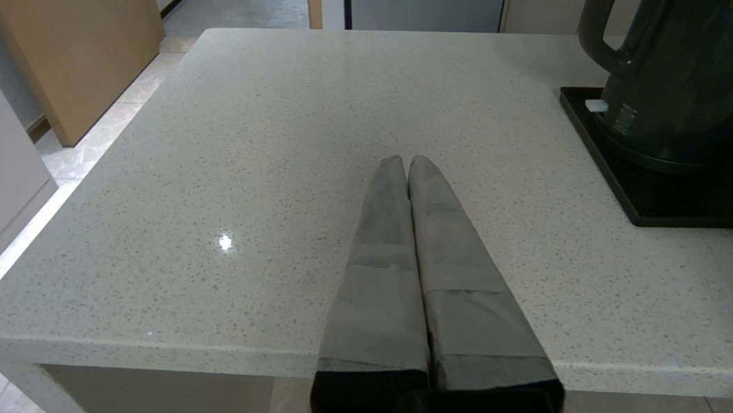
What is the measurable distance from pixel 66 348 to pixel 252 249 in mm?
157

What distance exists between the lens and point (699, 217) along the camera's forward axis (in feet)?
1.37

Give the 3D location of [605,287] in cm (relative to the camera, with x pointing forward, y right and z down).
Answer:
(37.3, 19.6, 6.6)

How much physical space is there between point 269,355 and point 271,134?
0.28 metres

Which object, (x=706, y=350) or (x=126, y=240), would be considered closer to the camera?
(x=706, y=350)

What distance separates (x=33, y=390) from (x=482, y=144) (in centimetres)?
49.4

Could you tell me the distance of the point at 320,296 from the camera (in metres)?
0.37

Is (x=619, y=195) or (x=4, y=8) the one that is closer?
(x=619, y=195)

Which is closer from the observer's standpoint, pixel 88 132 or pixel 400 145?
pixel 400 145

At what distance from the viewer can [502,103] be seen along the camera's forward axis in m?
0.59

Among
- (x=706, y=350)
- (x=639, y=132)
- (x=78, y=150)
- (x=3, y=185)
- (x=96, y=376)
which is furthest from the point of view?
(x=78, y=150)

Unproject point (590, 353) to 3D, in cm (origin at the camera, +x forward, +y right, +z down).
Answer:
(33.1, 16.3, 10.7)

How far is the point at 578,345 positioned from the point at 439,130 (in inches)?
11.59

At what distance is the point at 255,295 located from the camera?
0.37 m

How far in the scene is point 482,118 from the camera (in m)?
0.56

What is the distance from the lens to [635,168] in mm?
470

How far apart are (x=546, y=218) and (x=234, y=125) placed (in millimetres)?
372

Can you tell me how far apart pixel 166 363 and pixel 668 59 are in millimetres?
506

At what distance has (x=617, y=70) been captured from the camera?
447 mm

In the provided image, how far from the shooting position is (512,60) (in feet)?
2.24

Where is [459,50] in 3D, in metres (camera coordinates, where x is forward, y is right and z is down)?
(0.712, 0.147, -0.246)

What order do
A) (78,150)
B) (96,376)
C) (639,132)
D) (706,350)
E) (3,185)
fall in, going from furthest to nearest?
(78,150) → (3,185) → (639,132) → (96,376) → (706,350)

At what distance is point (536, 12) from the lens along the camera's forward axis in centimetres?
181.5
